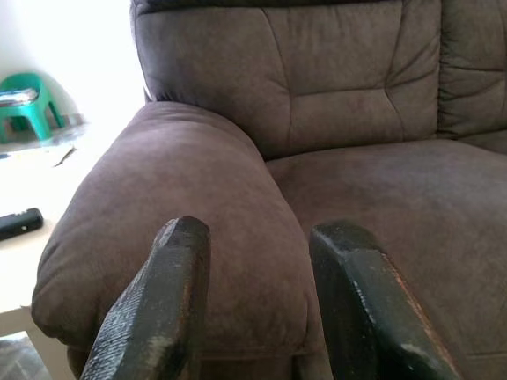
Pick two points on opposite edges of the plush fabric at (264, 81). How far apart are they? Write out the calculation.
True size ~ 65.0 cm
Edge pixels: (147, 86), (437, 76)
Size in the image = sqrt((437 - 147)**2 + (86 - 76)**2) = 290 px
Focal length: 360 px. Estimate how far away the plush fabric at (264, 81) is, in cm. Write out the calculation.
Depth = focal length * true size / size in the image = 360 * 65.0 / 290 = 80.7 cm
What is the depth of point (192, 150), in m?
0.44
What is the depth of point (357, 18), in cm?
74.7
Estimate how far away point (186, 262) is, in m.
0.07
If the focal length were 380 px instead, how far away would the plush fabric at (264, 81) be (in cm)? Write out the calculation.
Depth = focal length * true size / size in the image = 380 * 65.0 / 290 = 85.2 cm
